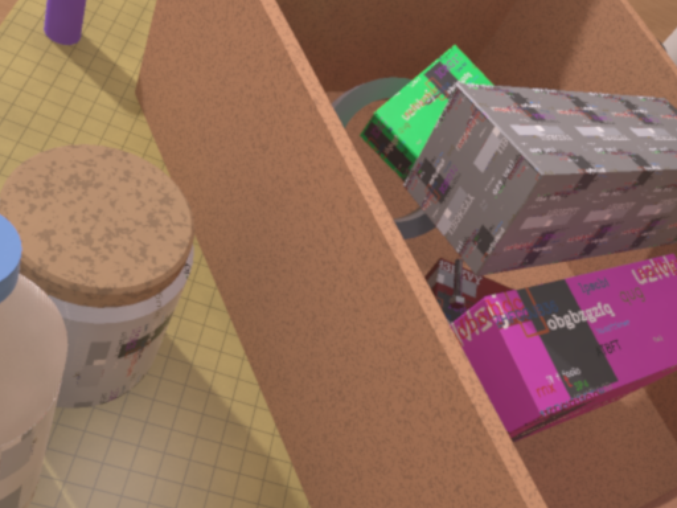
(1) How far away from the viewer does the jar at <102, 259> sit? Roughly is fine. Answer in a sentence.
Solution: The distance between the lens and the jar at <102, 259> is 33 cm.
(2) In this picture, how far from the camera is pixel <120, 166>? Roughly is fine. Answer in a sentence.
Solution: In camera coordinates, pixel <120, 166> has a depth of 36 cm.
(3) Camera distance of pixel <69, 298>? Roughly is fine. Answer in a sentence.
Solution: Pixel <69, 298> is at a depth of 33 cm.
